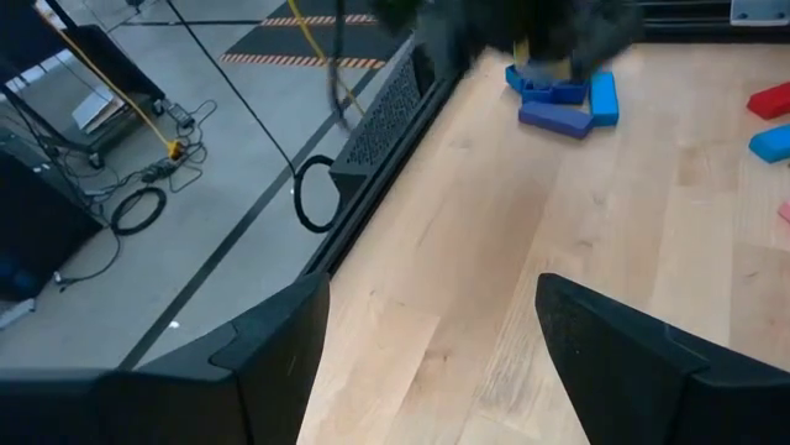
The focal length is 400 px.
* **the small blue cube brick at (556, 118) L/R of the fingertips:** Right
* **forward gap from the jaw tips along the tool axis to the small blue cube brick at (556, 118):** 33.3 centimeters
